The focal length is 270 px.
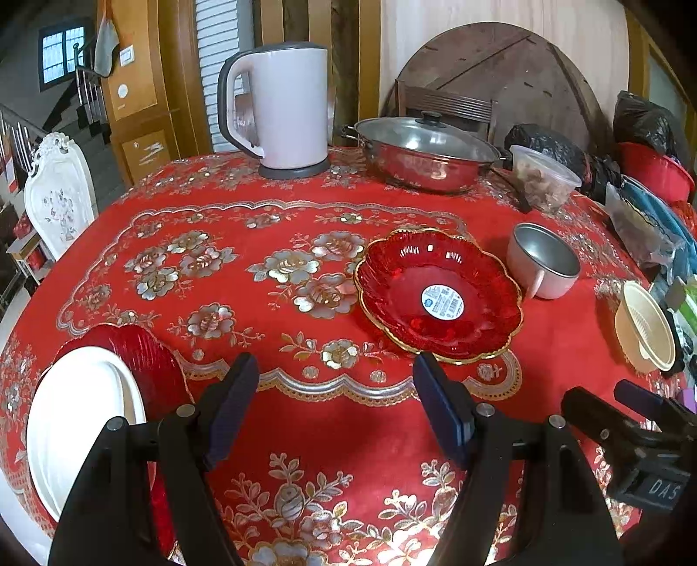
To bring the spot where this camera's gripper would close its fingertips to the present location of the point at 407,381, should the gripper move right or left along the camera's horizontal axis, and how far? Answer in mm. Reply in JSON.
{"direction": "right", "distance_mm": 55}

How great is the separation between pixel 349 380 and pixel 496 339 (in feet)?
0.408

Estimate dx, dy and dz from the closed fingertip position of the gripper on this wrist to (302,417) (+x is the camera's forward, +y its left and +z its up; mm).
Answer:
(44, 23, -59)

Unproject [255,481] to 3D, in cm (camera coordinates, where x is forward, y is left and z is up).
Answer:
(13.9, 5.3, -13.1)

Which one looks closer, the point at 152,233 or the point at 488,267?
the point at 488,267

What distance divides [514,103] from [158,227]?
1.286 m

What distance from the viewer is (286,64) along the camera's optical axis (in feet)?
0.987

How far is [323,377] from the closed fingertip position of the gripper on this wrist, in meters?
0.075

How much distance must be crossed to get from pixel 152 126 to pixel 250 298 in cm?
109.7

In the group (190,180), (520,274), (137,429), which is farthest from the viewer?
(190,180)

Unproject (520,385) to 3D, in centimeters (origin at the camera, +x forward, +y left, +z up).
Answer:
(17.9, -15.9, -8.6)

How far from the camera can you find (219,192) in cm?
41.9

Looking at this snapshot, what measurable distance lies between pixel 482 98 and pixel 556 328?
1023 millimetres

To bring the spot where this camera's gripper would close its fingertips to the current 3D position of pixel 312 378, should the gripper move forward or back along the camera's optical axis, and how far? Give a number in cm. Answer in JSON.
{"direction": "forward", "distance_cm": 6.5}

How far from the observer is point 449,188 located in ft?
1.268

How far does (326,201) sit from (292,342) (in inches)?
9.25

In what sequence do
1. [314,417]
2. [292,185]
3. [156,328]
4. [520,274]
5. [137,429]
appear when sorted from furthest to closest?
[292,185], [520,274], [156,328], [314,417], [137,429]

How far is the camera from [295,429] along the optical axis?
6.60 inches

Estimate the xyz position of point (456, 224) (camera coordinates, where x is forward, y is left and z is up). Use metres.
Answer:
(0.343, -0.170, 0.086)

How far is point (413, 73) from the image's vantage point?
0.758 metres

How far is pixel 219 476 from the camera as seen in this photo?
13.8 cm

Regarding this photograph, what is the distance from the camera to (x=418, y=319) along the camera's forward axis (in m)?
0.231

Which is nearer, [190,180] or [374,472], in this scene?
[374,472]

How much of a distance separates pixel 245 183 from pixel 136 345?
36.8cm

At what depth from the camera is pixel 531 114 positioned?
2.440 feet

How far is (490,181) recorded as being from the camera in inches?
18.31
